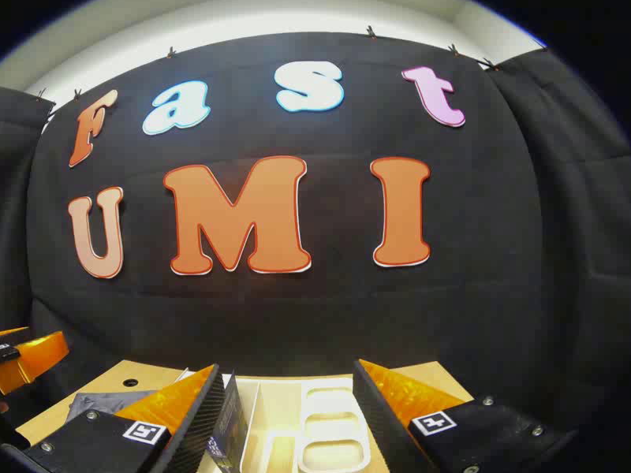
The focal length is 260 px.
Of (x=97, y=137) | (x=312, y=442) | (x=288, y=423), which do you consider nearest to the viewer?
(x=312, y=442)

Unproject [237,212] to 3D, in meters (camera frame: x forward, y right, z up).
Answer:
(0.529, -0.170, 0.062)

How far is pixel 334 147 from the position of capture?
0.529 m

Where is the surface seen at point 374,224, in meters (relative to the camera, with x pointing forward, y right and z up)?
(0.549, 0.131, 0.032)

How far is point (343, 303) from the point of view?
0.575 meters

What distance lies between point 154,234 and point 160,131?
1.021 feet

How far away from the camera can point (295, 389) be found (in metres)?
0.372

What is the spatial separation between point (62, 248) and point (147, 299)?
1.253 ft

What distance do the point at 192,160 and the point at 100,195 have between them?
1.002 ft

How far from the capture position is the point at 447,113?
1.772 feet

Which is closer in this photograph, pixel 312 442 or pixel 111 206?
pixel 312 442

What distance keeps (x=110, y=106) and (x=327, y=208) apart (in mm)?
759

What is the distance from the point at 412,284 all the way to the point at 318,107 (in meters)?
0.524

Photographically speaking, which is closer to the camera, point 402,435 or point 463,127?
point 402,435

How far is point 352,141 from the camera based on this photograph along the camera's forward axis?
0.529 metres

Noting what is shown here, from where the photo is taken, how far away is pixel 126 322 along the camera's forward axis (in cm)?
54.2

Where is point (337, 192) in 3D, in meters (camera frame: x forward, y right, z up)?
(0.539, 0.049, 0.108)

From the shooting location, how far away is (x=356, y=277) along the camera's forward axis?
566 mm

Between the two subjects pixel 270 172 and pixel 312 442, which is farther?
pixel 270 172

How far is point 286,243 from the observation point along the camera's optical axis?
1.789 ft

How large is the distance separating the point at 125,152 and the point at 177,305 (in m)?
0.500

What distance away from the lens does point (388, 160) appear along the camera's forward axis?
1.756ft

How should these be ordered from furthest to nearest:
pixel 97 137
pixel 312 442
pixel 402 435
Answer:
pixel 97 137 > pixel 312 442 > pixel 402 435
